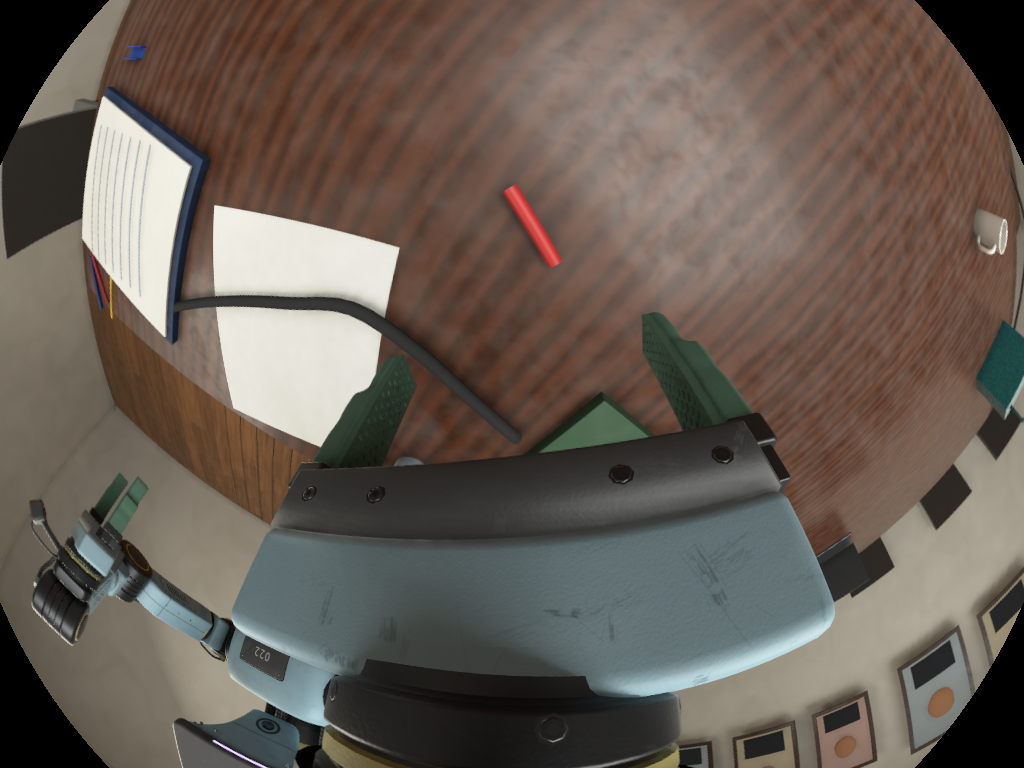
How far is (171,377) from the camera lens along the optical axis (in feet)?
4.832

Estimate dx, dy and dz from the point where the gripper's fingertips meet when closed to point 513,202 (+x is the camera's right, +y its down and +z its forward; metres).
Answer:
(-0.003, -0.157, 0.134)

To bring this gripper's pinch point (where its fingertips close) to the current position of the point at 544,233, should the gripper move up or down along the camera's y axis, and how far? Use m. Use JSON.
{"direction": "up", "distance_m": 0.132}

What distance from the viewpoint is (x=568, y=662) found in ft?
0.106

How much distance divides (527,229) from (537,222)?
0.012 m

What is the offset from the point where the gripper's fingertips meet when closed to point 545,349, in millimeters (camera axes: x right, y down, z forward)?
(35, -26, 242)

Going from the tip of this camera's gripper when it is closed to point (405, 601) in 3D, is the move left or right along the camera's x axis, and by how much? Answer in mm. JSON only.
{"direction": "left", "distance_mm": 21}

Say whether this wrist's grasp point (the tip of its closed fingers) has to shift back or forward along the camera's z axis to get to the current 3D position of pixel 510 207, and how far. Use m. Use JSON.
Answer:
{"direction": "forward", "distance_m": 0.150}

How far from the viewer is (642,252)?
1.045 feet

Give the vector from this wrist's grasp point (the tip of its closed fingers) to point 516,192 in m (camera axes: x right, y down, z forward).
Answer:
(0.000, -0.165, 0.128)

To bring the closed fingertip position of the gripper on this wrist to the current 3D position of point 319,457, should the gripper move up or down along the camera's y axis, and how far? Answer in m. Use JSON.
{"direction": "down", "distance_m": 0.040}

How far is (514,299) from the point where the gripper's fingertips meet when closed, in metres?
0.222

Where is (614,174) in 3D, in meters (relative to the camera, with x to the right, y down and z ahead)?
(0.101, -0.206, 0.274)

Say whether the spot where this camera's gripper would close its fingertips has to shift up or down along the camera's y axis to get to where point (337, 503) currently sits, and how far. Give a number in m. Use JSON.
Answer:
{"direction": "down", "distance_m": 0.042}

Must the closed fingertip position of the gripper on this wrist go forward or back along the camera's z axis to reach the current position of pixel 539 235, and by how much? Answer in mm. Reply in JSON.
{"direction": "forward", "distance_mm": 151}

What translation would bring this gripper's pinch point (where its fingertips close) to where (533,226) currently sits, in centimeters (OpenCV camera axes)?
(1.6, -13.7, 14.6)

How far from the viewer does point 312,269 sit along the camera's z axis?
34.0cm

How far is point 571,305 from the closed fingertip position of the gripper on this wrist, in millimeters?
228

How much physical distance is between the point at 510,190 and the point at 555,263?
8.5 centimetres

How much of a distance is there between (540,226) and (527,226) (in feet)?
0.042
